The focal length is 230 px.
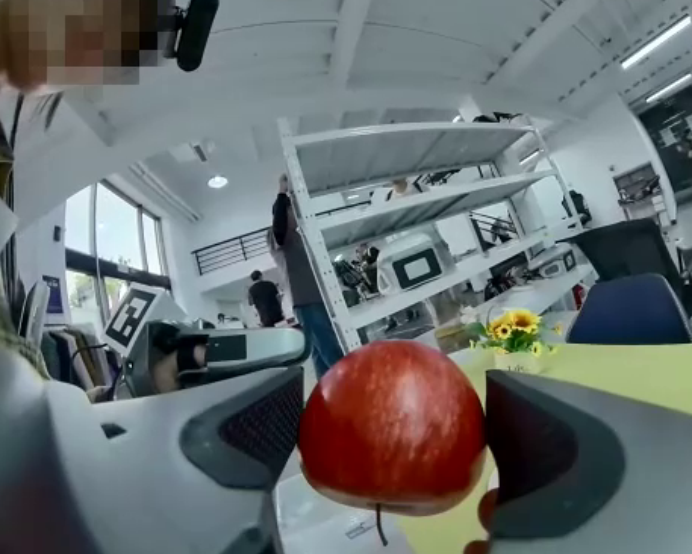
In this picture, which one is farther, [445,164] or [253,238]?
[253,238]

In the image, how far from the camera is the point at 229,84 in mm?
1403

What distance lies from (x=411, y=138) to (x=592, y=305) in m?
1.23

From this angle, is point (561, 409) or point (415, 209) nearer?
point (561, 409)

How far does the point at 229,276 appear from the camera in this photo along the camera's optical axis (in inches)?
267.01

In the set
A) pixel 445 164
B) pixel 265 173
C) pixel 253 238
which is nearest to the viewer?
pixel 445 164

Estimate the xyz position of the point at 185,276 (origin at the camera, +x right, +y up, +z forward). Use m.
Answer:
(-4.583, -0.035, 6.086)

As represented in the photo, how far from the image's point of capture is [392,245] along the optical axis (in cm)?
108.6

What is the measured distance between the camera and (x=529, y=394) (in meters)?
0.05

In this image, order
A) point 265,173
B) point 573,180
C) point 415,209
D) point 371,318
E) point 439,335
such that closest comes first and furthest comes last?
point 371,318 → point 439,335 → point 415,209 → point 573,180 → point 265,173

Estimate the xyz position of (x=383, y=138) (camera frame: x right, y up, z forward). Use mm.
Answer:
(183, 752, 1099)

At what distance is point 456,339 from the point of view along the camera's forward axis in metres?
1.01

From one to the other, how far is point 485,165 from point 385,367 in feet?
8.14

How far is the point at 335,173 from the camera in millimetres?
1365

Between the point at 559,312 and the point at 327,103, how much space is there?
2832 millimetres

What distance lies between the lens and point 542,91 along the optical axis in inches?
76.62

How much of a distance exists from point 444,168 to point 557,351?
1810 millimetres

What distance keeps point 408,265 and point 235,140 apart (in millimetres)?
5172

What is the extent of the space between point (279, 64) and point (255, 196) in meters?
6.19

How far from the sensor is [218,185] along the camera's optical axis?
19.303 feet

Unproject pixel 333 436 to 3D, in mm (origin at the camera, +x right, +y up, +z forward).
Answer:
(-6, -53, 69)

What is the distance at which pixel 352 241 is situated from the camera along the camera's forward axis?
153.3 cm

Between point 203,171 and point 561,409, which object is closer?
point 561,409
